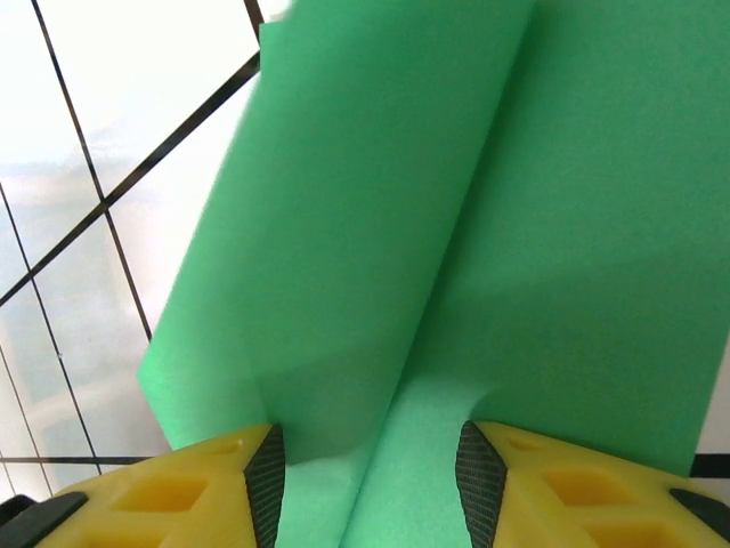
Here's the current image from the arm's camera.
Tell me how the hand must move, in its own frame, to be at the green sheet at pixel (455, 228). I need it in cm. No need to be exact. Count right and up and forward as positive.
(+1, +4, +1)
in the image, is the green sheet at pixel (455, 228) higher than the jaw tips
yes
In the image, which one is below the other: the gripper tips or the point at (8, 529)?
the point at (8, 529)
